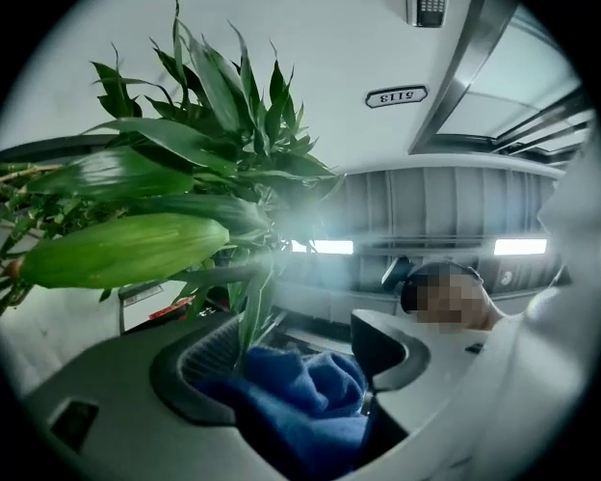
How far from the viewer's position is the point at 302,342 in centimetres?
230.7

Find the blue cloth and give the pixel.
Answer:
[305, 401]

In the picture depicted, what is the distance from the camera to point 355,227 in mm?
2039

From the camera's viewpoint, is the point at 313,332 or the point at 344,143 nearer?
the point at 344,143

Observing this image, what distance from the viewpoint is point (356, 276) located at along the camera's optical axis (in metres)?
2.17

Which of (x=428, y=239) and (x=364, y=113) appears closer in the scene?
(x=364, y=113)

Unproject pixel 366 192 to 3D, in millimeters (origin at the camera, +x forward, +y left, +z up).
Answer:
(1862, -914, 668)

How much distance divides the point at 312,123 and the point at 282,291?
100.78 inches

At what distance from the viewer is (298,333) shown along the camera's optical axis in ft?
8.25

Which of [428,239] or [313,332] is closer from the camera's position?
[428,239]

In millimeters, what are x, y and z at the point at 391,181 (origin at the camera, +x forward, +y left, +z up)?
(1666, -1201, 776)

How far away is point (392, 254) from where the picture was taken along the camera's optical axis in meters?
1.79

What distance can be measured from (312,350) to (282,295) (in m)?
1.15

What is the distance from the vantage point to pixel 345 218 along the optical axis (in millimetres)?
2087

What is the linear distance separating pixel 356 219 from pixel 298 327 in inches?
91.26

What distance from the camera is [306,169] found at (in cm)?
32.0

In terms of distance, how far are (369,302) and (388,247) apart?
817mm

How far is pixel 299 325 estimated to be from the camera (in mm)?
2714
